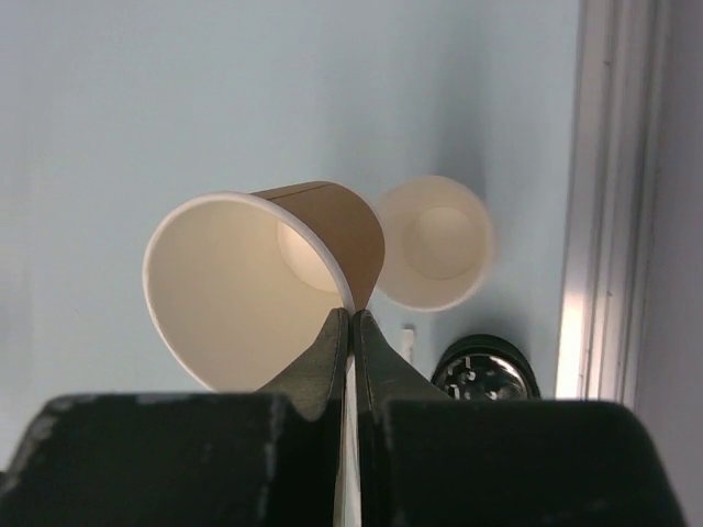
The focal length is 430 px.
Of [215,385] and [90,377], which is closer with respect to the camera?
[215,385]

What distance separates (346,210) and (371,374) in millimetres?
99

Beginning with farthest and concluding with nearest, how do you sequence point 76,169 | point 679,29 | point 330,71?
point 76,169, point 330,71, point 679,29

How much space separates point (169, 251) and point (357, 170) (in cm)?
30.6

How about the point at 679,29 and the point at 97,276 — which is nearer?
the point at 679,29

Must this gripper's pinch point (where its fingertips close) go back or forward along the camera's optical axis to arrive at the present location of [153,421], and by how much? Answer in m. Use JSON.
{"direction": "back", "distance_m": 0.117}

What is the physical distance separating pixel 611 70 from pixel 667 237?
162 mm

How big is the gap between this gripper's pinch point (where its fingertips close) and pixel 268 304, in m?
0.07

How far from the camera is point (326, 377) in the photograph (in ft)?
0.28

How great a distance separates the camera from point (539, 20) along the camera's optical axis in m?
0.39

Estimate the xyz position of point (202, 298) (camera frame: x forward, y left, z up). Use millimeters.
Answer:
(187, 67, -14)

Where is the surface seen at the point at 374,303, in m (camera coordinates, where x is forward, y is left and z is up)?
(0.452, -0.018, -0.038)

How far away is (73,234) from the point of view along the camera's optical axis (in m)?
0.57

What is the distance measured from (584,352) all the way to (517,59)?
287 millimetres

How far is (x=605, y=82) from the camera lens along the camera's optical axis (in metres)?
0.39

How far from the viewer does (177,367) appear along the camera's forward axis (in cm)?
53.1

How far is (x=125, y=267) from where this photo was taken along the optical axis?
54.5 centimetres

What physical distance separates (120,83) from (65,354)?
369mm

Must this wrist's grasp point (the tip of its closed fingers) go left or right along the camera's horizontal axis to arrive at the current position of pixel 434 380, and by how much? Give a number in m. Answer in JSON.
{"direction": "right", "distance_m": 0.069}

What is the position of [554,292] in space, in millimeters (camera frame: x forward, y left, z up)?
(402, -186, -24)

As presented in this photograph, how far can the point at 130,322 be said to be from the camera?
1.801 feet

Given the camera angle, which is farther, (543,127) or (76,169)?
(76,169)

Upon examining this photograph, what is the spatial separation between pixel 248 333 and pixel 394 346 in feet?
0.90

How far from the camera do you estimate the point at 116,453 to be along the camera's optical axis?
0.103 ft

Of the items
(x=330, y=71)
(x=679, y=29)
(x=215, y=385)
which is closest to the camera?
(x=215, y=385)

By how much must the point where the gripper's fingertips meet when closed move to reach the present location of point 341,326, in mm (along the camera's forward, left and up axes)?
(-28, 3, 0)

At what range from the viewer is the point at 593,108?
15.54 inches
